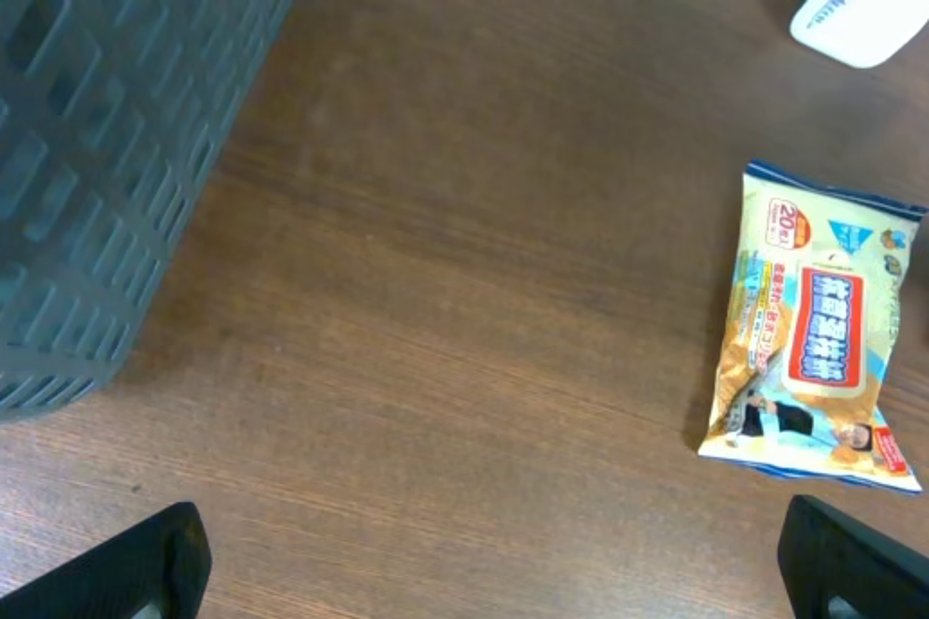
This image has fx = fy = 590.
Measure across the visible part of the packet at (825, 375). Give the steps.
Actual size ~ 20.8 cm
Edge pixels: (809, 476), (855, 194)
Apparent size = sqrt((855 - 809)**2 + (476 - 194)**2) = 286 px
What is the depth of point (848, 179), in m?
0.472
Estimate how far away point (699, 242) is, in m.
0.431
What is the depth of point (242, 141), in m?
0.376
